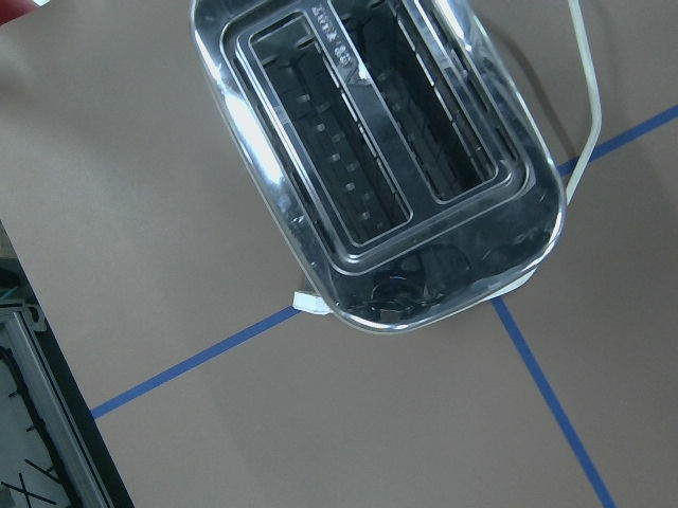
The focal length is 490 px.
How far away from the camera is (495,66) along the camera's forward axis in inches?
10.61

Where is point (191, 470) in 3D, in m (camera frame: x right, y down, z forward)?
(-0.140, 0.203, 0.466)

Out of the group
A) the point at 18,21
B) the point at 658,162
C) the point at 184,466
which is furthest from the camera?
the point at 18,21

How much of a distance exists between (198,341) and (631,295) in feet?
1.295

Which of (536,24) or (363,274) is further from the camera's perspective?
(536,24)

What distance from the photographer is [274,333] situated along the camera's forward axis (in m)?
0.462

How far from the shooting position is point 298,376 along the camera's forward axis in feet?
1.503

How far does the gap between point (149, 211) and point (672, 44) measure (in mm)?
502

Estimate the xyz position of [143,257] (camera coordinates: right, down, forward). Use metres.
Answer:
(-0.191, 0.002, 0.479)

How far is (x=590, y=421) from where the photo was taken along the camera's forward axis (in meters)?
0.428

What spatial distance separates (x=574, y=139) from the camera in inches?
17.24

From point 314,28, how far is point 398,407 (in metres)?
0.323

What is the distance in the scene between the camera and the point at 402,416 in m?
0.446

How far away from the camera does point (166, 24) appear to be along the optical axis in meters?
0.486

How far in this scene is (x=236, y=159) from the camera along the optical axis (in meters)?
0.472

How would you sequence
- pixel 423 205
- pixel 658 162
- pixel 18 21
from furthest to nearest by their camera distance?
pixel 18 21, pixel 658 162, pixel 423 205

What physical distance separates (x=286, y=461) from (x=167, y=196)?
0.277 metres

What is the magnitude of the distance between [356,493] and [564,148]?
363 mm

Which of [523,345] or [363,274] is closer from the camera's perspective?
[363,274]

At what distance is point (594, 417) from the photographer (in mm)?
428

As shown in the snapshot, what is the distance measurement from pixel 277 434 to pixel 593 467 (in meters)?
0.282

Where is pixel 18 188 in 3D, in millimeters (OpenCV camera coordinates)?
(-325, -68, 498)

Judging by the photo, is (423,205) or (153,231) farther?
(153,231)
